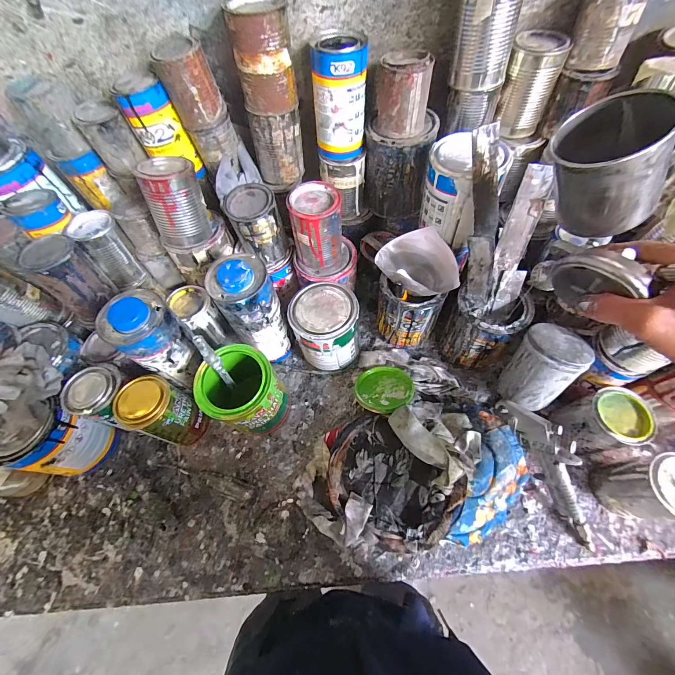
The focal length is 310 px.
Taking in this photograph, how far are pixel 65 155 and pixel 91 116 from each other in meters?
0.072

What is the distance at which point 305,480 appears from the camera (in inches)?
18.58

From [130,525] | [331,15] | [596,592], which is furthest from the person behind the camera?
[596,592]

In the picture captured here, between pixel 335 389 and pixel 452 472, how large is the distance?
0.745 feet

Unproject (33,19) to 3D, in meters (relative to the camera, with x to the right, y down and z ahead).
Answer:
(-0.390, -0.408, 0.403)

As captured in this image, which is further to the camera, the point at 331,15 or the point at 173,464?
the point at 173,464

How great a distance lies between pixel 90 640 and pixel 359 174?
1743mm

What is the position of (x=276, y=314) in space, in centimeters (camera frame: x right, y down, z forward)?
(-9.3, -3.5, 47.7)

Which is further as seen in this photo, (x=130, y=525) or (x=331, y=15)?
(x=130, y=525)

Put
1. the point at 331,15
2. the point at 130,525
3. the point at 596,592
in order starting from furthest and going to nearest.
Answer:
1. the point at 596,592
2. the point at 130,525
3. the point at 331,15

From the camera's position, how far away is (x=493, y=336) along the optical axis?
0.444 m

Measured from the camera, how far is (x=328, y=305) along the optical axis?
47.3 cm

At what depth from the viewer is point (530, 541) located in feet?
1.411

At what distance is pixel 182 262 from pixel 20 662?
1.596m

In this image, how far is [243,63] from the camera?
1.285 feet

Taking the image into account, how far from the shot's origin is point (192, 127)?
0.455 m

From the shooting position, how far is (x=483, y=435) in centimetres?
44.1

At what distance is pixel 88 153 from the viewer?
48.2 cm

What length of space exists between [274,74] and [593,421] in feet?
1.991

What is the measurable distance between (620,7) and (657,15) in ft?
0.421

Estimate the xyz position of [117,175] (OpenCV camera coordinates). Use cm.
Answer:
(-35.2, -25.8, 50.2)

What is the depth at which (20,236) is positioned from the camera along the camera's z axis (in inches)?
19.40
